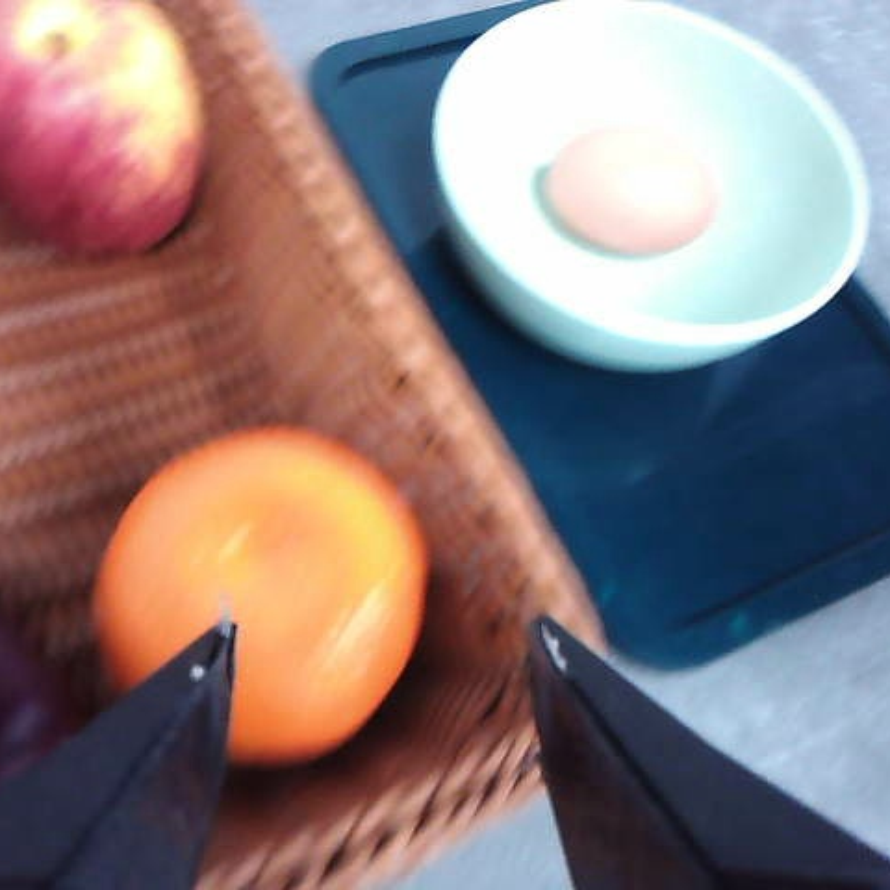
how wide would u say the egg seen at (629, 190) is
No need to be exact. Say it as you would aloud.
six centimetres
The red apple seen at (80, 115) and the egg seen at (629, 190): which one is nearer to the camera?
the red apple
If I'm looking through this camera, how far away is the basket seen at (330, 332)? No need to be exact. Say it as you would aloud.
twenty-four centimetres
